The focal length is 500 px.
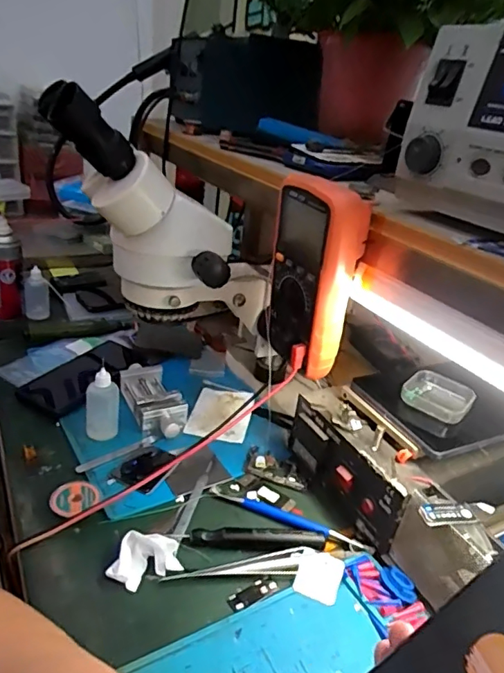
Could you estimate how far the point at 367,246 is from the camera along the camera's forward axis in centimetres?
43.8

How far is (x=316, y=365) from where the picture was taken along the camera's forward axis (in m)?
0.477

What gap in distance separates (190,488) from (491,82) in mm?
434

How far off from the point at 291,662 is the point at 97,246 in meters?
0.827

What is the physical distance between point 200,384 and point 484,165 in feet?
1.496

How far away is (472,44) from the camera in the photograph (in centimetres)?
35.8

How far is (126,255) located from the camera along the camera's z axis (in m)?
0.507

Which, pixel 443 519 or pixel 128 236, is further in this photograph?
pixel 128 236

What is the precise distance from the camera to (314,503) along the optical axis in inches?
20.70

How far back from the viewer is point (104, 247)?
100.4 centimetres

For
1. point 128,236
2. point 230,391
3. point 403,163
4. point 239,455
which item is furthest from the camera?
point 230,391

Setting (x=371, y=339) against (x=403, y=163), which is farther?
(x=371, y=339)

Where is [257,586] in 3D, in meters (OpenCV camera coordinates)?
(0.004, 0.212, 0.428)

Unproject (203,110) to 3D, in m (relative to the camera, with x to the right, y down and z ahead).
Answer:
(-0.074, -0.347, 0.772)

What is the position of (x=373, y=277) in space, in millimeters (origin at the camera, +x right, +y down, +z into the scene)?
(109, -53, 450)

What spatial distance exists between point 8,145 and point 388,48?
0.842 m

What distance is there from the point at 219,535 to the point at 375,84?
59.0 centimetres

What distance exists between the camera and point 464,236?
380 mm

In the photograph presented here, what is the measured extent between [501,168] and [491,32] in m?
0.094

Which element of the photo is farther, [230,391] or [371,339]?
[371,339]

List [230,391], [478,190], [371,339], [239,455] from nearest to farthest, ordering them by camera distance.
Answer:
[478,190] < [239,455] < [230,391] < [371,339]

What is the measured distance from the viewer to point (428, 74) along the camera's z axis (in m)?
0.389

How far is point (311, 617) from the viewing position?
0.408m
